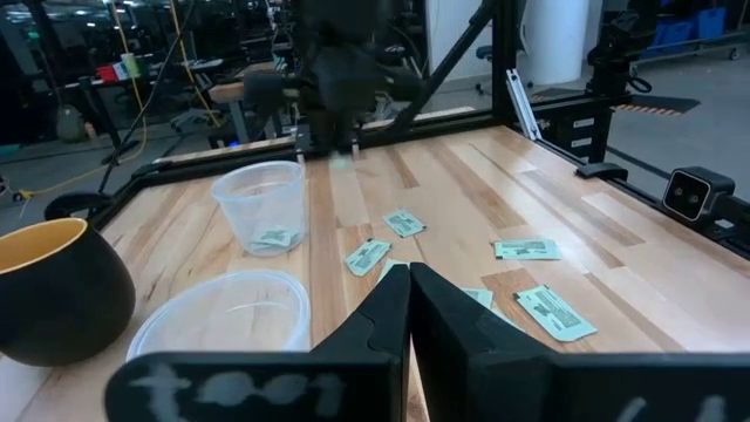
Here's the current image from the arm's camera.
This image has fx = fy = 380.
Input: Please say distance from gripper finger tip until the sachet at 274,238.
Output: 354 millimetres.
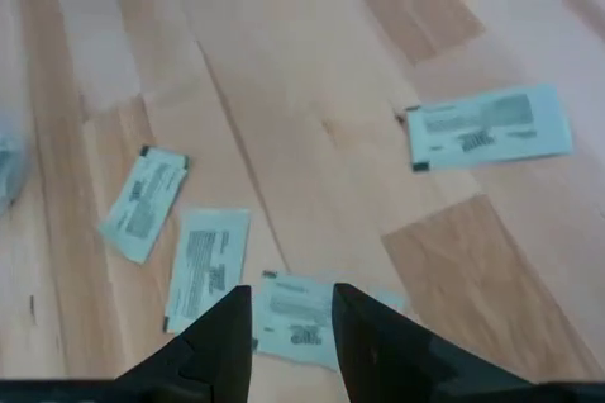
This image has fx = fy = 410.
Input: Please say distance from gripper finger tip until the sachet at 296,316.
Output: 69 millimetres.
